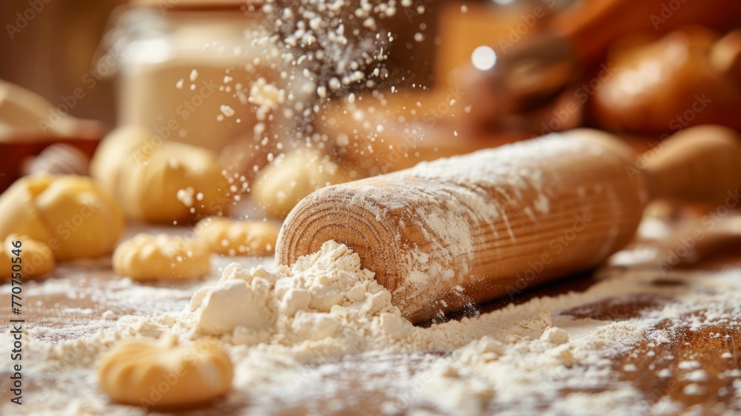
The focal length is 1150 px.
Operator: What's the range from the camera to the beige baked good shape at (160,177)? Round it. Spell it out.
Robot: Twenty inches.
